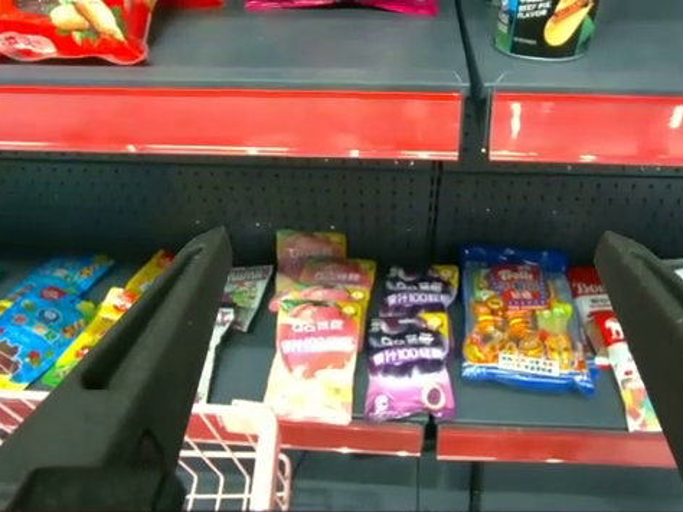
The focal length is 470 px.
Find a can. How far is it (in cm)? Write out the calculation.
Pixel: (543, 31)
Edge pixels: (496, 30), (592, 30)
Span in pixels = 592 - 496 = 96 px
True span: about 6.3 cm
Distance = focal length * true span / span in pixels = 470 * 6.3 / 96 = 30.8 cm
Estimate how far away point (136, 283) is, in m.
0.735
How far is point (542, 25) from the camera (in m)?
0.303
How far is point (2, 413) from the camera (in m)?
0.387
